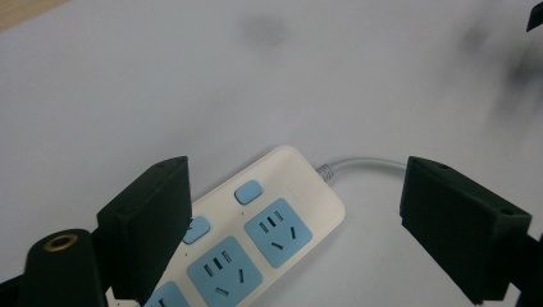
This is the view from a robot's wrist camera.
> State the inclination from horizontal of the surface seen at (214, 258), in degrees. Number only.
1
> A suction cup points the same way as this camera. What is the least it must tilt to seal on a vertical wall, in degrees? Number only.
63
